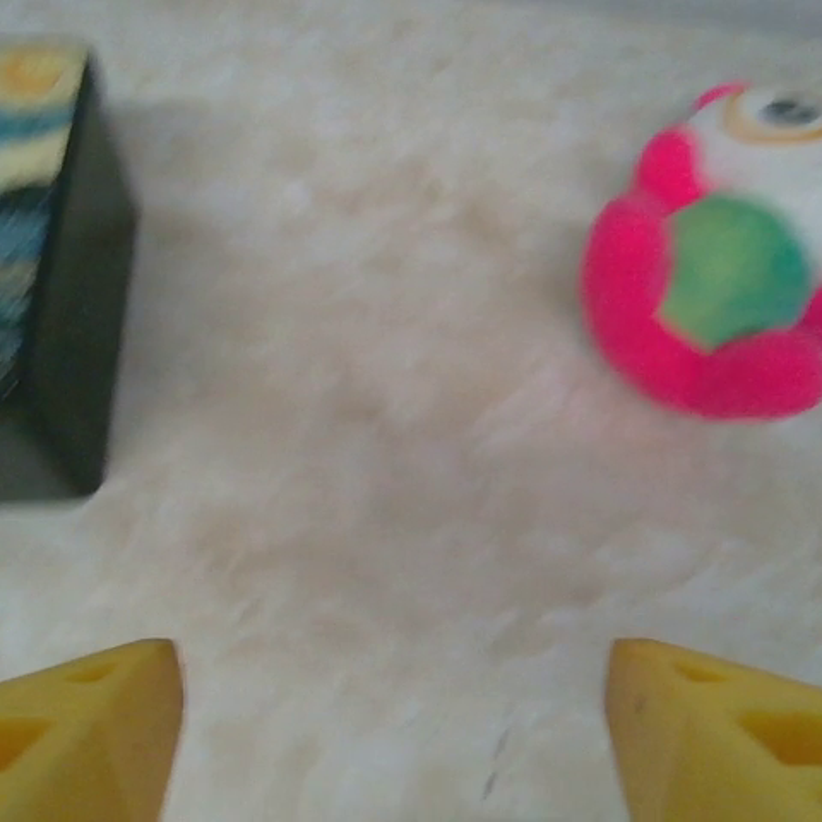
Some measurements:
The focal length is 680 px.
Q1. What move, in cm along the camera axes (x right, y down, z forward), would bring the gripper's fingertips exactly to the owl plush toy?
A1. (15.6, -10.9, 18.2)

